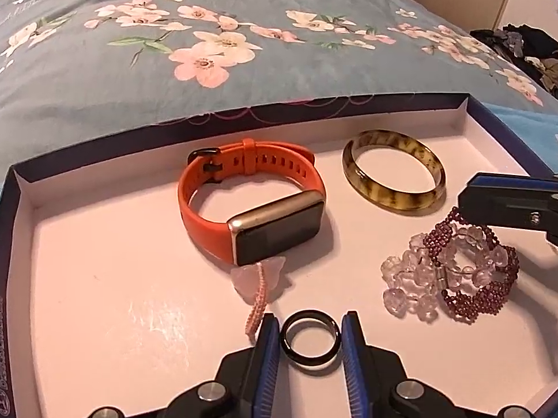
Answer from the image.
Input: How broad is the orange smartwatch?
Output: around 6.3 cm
